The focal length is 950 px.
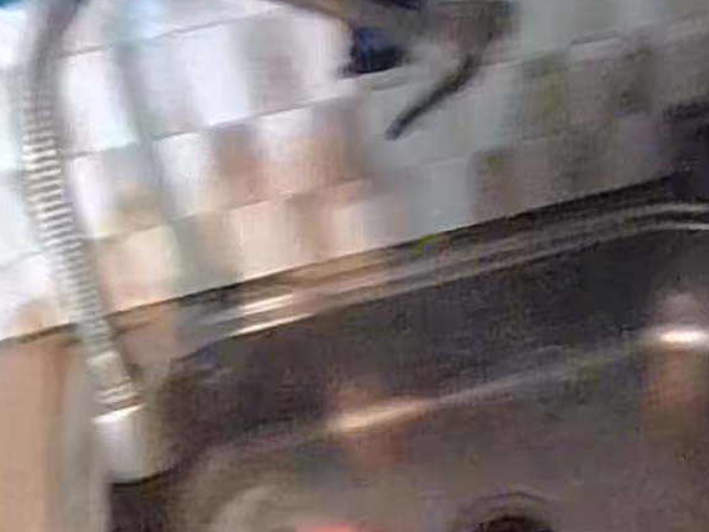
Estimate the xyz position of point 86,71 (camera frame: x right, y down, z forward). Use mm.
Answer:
(-160, -116, 573)

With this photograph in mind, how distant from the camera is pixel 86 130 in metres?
0.60

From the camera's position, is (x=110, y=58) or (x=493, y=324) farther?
(x=493, y=324)

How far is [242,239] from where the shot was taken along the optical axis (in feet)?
2.32

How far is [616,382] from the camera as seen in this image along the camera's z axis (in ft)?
2.66

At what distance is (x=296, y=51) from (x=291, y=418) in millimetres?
322

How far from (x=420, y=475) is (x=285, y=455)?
11.9 centimetres

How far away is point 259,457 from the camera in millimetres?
792

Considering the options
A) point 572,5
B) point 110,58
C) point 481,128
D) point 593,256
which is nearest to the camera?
point 110,58

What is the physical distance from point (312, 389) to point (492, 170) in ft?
0.77

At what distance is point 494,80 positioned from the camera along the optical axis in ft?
2.22

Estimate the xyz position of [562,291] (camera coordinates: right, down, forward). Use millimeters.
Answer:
(176, 22, 802)

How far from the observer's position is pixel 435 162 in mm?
715

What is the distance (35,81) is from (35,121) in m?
0.02

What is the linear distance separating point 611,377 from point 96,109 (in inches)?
18.82

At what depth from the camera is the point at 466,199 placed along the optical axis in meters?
0.75

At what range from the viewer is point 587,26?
2.145 feet

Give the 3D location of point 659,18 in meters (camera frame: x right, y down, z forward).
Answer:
(0.215, -0.175, 0.663)

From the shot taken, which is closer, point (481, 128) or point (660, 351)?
point (481, 128)

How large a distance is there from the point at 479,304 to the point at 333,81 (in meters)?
0.26

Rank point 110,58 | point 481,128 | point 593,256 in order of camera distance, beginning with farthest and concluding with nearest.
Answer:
point 593,256 → point 481,128 → point 110,58

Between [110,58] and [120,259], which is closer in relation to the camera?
[110,58]

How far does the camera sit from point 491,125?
0.70 metres
